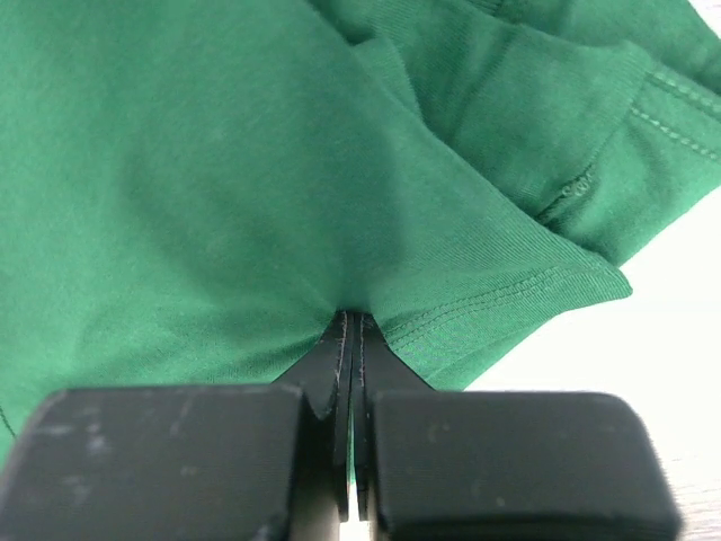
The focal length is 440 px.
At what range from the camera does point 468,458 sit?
0.104ft

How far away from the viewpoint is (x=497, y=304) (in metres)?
0.134

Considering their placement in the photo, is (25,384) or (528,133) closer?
(528,133)

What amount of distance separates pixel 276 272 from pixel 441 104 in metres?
0.065

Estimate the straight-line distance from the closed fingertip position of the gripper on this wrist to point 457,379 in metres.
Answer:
0.043

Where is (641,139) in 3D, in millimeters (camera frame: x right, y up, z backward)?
(74, 35, -116)

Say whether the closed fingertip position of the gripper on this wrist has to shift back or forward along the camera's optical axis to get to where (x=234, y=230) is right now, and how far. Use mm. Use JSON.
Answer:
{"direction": "back", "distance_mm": 27}

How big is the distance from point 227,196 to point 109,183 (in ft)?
0.104

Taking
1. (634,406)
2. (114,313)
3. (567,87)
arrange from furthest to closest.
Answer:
(634,406), (114,313), (567,87)

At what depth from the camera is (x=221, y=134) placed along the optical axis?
0.367 ft

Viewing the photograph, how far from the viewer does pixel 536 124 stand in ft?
0.376

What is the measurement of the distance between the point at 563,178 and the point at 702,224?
5.9 centimetres

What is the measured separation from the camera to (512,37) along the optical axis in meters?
0.106

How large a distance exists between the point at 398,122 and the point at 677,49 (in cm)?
7.4

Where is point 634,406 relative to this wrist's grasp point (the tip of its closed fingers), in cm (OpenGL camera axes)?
(11.5, -3.8, -3.1)

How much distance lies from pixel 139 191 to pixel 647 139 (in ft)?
0.449

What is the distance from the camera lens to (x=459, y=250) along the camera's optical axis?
12.1 cm

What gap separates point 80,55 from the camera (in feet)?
0.347

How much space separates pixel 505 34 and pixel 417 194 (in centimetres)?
4.4

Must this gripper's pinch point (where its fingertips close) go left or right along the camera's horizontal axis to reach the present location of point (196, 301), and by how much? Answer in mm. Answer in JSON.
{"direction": "left", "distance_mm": 47}

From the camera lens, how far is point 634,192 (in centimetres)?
12.3

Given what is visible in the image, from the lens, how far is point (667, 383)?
0.572ft

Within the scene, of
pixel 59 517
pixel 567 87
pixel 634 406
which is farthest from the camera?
pixel 634 406

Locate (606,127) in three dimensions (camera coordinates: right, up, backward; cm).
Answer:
(6.3, 3.7, -11.4)

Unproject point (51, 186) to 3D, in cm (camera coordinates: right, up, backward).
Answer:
(-8.5, 2.3, -11.9)

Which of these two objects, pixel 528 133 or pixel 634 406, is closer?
pixel 528 133
